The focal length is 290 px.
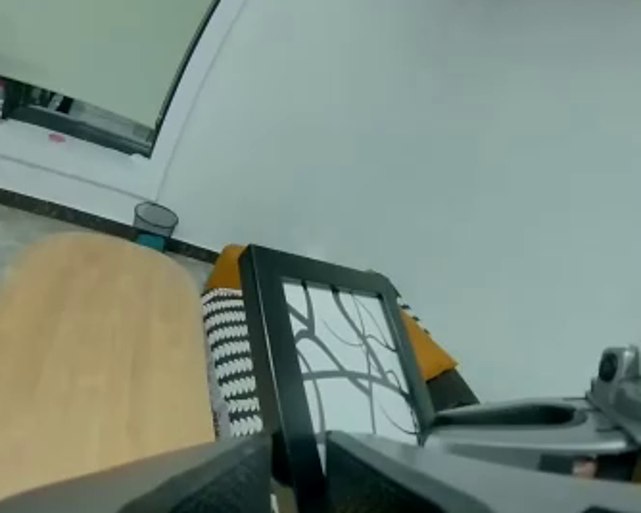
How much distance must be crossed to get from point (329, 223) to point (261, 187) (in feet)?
1.291

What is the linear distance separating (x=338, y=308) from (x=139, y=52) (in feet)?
4.982

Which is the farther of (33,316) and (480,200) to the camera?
(480,200)

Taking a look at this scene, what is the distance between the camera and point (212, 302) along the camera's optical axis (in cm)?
85.8

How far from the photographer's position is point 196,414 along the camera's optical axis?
0.450 metres

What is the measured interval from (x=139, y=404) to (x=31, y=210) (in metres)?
1.321

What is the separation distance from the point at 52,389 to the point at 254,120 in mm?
1303

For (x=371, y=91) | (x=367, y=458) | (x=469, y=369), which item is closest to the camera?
(x=367, y=458)

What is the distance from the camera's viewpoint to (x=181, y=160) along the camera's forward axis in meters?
1.262

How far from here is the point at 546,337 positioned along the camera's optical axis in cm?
70.2

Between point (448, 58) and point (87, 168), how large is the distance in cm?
175.2

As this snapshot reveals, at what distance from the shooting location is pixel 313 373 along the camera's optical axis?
12.2cm

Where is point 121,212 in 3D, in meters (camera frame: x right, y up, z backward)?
(-0.949, 0.234, -1.214)

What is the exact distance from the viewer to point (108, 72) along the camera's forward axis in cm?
100.6

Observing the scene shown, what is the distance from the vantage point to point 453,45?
120.9 cm

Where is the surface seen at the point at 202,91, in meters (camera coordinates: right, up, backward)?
(-0.506, 0.747, -1.150)

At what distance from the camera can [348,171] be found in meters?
1.428

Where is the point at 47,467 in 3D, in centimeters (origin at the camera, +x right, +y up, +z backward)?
(-36.6, -27.8, -22.8)

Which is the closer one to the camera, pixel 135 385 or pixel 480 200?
pixel 135 385

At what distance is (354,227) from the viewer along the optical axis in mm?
1334

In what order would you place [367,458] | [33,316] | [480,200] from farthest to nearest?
1. [480,200]
2. [33,316]
3. [367,458]

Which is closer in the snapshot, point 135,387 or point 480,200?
point 135,387

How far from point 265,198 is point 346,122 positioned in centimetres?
56.7
